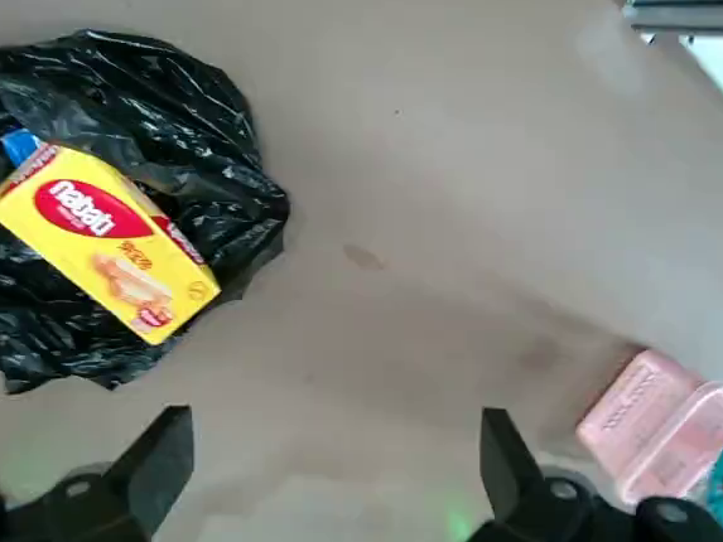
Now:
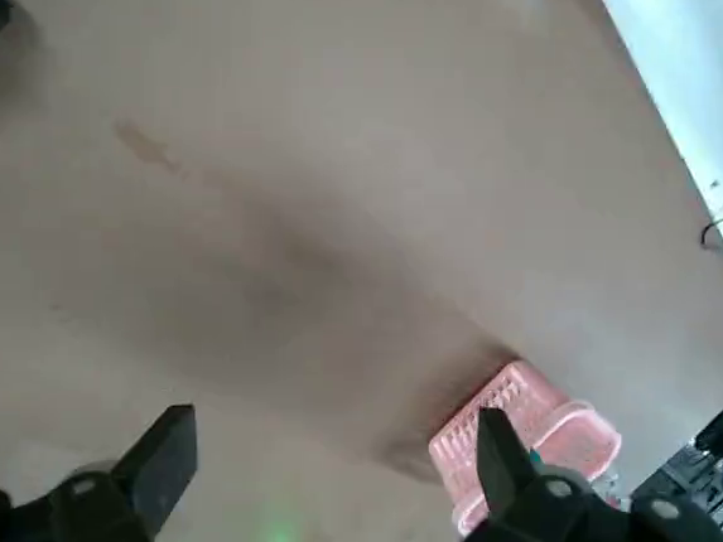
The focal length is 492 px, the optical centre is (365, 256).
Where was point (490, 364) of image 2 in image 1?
[621, 358]
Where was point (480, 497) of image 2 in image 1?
[637, 471]
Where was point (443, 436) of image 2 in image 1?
[589, 423]
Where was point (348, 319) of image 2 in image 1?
[509, 346]
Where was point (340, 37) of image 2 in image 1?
[492, 147]
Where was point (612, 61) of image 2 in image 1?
[704, 99]
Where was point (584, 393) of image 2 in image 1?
[707, 366]
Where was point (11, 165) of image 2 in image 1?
[282, 292]
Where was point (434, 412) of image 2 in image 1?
[580, 404]
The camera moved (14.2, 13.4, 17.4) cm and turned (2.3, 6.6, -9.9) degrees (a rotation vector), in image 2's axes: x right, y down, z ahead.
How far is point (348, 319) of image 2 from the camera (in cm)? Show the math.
In image 1: (509, 346)
Lens distortion: small
Corrected for the turn = (509, 346) rotated by (-2.3, -6.6, 9.9) degrees = (432, 382)
Disparity in x = 432 − 348 = 84 px
Pixels from centre = 432 − 365 = 67 px
Depth = (focal length × move right − pixels from centre × move ahead) ÷ disparity = (492 × 14.2 − 67 × 17.4) ÷ 84 = (6986.4 − 1165.8) ÷ 84 = 5820.6 ÷ 84 = 69.3 cm
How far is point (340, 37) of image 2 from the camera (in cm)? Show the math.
In image 1: (492, 147)
Lens distortion: small
Corrected for the turn = (492, 147) rotated by (-2.3, -6.6, 9.9) degrees = (447, 188)
Disparity in y = 188 − 37 = 151 px
Pixels from centre = 188 − 256 = -68 px
Depth = (focal length × move down − pixels from centre × move ahead) ÷ disparity = (492 × 13.4 − (-68) × 17.4) ÷ 151 = (6592.8 − (-1183.2)) ÷ 151 = 7776 ÷ 151 = 51.5 cm
